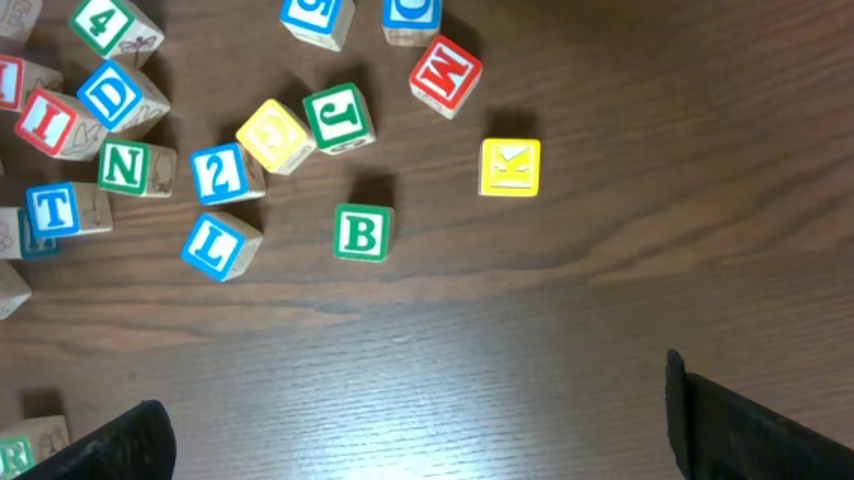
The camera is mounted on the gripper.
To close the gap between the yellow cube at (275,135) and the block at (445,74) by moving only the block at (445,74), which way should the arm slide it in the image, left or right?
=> Left.
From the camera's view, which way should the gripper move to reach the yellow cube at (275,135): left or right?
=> Left.
